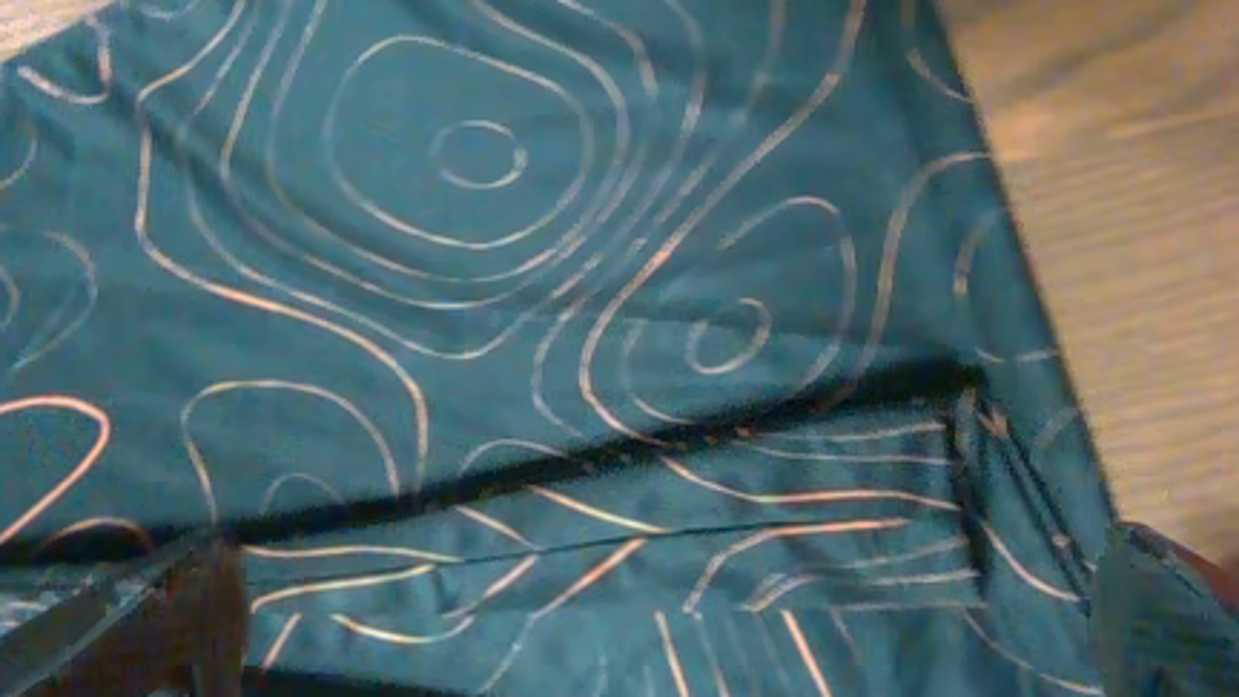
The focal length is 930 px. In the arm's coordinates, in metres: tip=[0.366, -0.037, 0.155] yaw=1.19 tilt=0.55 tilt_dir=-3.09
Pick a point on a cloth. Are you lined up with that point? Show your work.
Cloth: pixel (451, 262)
Spot straight below the gripper: (817, 427)
Offset right in the picture ≈ -0.111 m
Offset up in the picture ≈ 0.046 m
Picture right, in the arm's axes = (cos(yaw), sin(yaw)) = (cos(1.19), sin(1.19)) = (0.372, 0.928)
Picture up, in the arm's axes = (-sin(yaw), cos(yaw)) = (-0.928, 0.372)
Move = offset right × picture right + offset up × picture up = -0.111 × (0.372, 0.928) + 0.046 × (-0.928, 0.372) = (-0.084, -0.086) m
Goal = tip + move = (0.366, -0.037) + (-0.084, -0.086) = (0.282, -0.123) m
Length of the move = √((-0.084)² + (-0.086)²) = 0.120 m
Lined up (within 0.02 m)? 0.120 ≥ 0.02, so no
